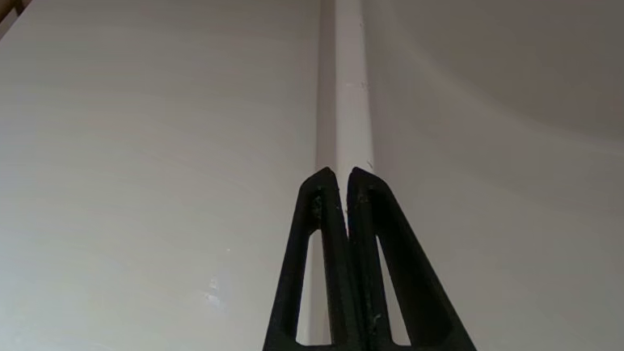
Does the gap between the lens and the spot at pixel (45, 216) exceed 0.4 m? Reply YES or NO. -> NO.
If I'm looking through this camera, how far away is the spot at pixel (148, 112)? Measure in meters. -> About 0.351 m.
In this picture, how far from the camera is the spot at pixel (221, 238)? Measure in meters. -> About 0.278 m.
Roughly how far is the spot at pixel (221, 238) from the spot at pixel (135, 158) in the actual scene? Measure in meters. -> About 0.085 m.
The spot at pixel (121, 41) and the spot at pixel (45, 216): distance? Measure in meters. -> About 0.181 m.
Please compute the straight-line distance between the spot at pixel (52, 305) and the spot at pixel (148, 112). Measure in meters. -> About 0.151 m.
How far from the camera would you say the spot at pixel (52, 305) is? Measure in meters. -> About 0.242 m.
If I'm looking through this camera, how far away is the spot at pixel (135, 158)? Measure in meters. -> About 0.319 m.
